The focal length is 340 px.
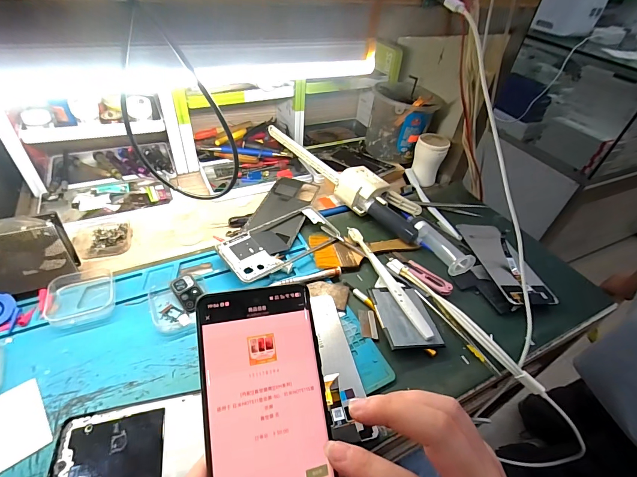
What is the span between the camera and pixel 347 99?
2.487 feet

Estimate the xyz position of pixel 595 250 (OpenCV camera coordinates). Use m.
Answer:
(1.516, 0.064, 1.844)

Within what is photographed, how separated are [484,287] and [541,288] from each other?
7.3cm

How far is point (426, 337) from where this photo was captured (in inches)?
14.46

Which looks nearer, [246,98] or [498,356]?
[498,356]

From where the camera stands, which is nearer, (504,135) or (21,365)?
(21,365)

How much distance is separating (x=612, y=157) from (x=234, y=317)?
47.64 inches

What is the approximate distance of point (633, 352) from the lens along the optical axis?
52.8 cm

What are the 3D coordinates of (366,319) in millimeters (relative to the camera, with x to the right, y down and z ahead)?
(56, 94, 393)

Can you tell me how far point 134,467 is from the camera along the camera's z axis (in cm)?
26.6

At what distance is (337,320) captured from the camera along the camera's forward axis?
385mm

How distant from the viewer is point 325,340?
1.196ft

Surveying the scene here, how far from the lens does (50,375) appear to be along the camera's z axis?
318 millimetres

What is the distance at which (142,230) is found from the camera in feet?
1.56

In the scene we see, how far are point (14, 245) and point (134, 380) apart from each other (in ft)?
0.61

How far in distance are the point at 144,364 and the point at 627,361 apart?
697mm

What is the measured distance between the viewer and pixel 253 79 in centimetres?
54.7

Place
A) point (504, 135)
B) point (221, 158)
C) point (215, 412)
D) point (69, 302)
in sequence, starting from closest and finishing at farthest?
point (215, 412)
point (69, 302)
point (221, 158)
point (504, 135)

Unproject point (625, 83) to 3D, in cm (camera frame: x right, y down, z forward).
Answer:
(78.4, -39.6, 86.0)

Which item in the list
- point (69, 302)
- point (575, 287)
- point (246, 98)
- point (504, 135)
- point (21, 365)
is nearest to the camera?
point (21, 365)

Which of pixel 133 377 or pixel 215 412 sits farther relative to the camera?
pixel 133 377

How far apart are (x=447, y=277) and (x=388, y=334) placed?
13.8 centimetres

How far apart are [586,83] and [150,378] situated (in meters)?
1.27
